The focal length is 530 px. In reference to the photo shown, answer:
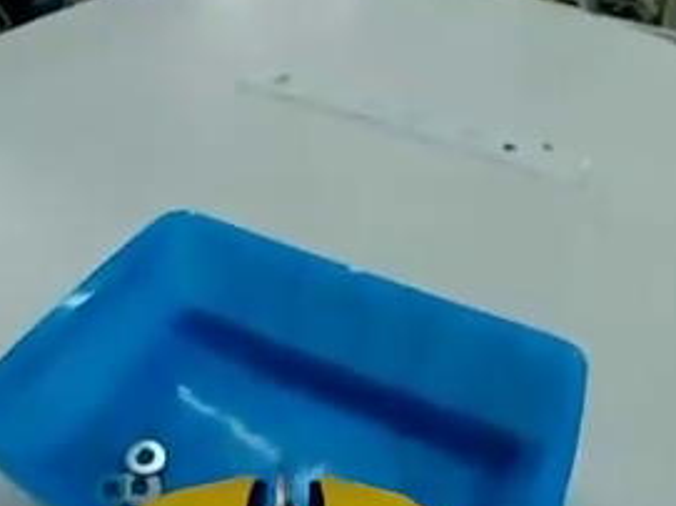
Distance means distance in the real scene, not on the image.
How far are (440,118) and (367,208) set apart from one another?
0.135 metres

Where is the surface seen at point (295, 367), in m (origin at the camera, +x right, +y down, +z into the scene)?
(-0.017, 0.047, 0.210)

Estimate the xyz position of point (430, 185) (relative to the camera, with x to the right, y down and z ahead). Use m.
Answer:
(0.058, -0.041, 0.323)

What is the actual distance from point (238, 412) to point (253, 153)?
19.6cm

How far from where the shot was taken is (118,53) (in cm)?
49.4

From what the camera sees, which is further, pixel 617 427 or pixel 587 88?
pixel 587 88

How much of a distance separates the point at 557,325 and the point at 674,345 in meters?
0.070

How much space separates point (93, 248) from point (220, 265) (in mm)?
105

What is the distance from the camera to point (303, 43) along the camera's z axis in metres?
0.513

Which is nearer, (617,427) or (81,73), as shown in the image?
(617,427)

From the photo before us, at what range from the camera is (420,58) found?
49.1 centimetres

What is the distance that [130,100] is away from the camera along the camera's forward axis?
1.325 ft

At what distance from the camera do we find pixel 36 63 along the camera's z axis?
0.485 metres

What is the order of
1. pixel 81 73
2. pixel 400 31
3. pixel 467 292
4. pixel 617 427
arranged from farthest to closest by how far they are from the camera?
pixel 400 31 > pixel 81 73 > pixel 467 292 > pixel 617 427

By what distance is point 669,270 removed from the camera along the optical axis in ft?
0.890

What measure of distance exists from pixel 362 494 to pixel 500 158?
298 millimetres

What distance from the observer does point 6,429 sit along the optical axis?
138 millimetres

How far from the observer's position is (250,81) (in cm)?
43.6

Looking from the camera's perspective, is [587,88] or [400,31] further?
[400,31]

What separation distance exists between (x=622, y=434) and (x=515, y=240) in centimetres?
12.8

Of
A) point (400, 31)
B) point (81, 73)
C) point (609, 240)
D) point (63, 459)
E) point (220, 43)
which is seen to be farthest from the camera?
point (400, 31)

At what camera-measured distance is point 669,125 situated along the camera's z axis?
0.424 metres

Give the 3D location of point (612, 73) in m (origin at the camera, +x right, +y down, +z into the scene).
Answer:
(0.318, -0.197, 0.516)
